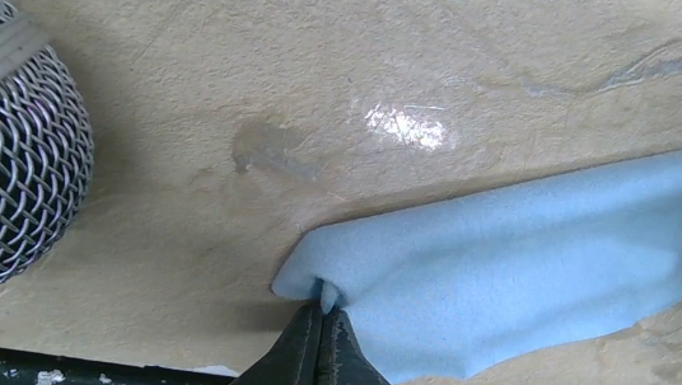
Depth to the point at 531,361, please. A rough figure will do.
Answer:
approx. 18 cm
What's the distance to the point at 196,139 from the camera position? A rough figure will do.
Answer:
approx. 12 cm
How far is the point at 433,141 to the point at 196,139? A rough figure will do.
Answer:
approx. 5 cm
Checking: how far is the point at 230,158 from the point at 561,300? A rough figure will do.
Answer:
approx. 11 cm
